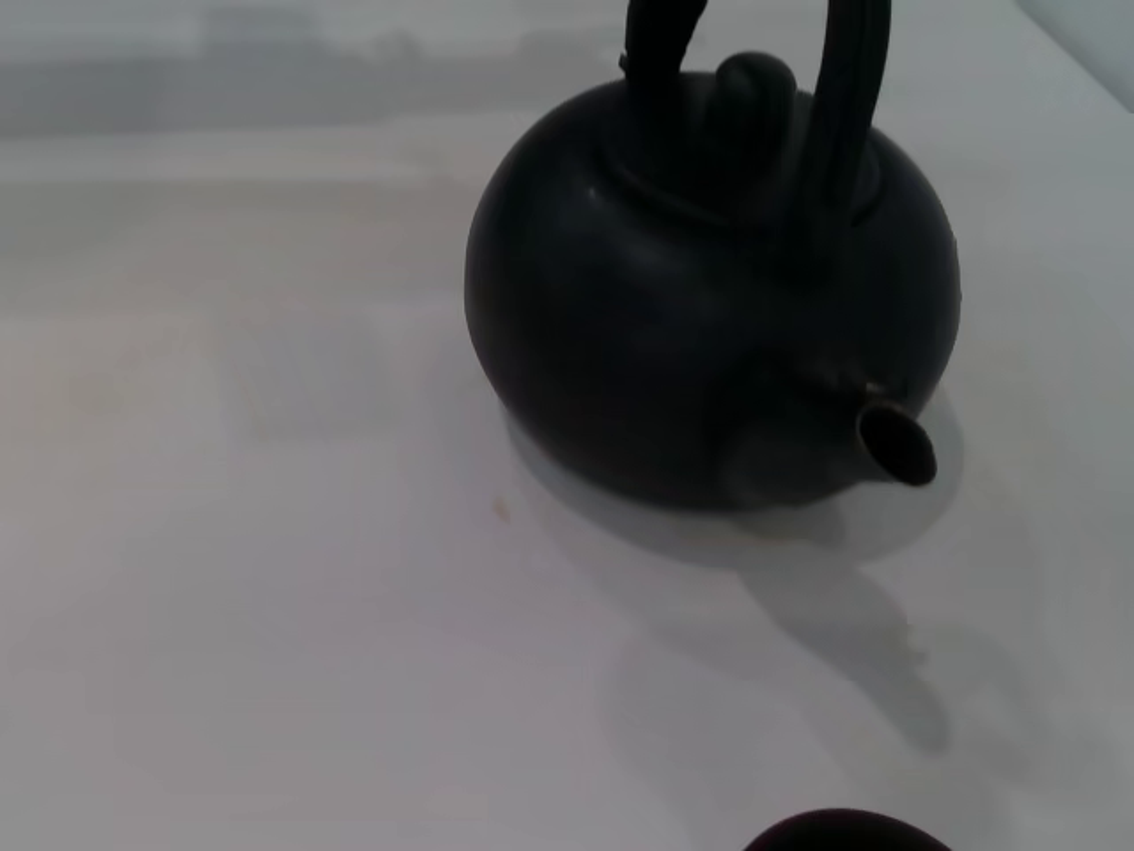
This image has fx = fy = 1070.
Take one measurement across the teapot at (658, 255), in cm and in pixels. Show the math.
Real span ≈ 12.3 cm
Edge pixels: (466, 255), (955, 255)
Span in the image = 955 - 466 = 489 px
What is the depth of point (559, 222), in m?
0.254
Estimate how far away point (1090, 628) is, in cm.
27.6
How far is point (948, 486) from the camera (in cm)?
30.7
